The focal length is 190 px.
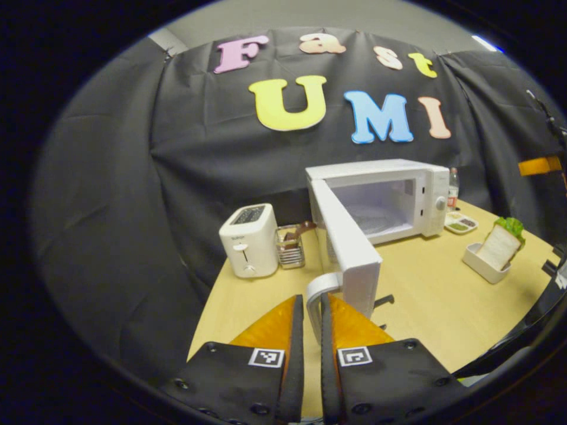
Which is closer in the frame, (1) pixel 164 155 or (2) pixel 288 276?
(2) pixel 288 276

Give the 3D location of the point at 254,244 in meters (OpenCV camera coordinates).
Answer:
(-0.077, 0.096, 0.489)

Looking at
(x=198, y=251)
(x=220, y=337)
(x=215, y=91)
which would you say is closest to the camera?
(x=220, y=337)

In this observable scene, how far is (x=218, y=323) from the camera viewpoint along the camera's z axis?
0.37 metres

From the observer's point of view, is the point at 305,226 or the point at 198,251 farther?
the point at 198,251

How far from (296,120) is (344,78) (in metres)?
0.37

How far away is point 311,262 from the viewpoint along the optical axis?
56.6 centimetres

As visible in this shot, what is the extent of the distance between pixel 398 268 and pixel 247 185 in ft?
2.17

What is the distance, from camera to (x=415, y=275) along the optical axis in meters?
0.38

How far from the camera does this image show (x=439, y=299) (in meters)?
0.27

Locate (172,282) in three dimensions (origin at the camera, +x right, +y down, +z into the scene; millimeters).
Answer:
(-532, 359, 715)

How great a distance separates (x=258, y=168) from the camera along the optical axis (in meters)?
0.76

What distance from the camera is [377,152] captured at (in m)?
0.76

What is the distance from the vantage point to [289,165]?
762 mm

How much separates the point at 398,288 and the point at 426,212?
322 mm

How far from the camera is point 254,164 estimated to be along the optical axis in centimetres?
75.4

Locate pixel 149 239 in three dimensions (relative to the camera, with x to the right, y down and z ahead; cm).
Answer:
(-57.8, 12.6, 65.3)

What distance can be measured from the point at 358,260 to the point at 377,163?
62.0 centimetres

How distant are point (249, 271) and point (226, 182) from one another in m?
0.46

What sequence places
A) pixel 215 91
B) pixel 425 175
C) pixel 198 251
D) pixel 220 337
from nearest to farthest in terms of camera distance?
pixel 220 337 → pixel 425 175 → pixel 215 91 → pixel 198 251

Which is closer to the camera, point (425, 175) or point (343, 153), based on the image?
point (425, 175)

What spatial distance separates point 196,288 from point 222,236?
64.8 centimetres

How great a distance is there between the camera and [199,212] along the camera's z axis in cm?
82.5
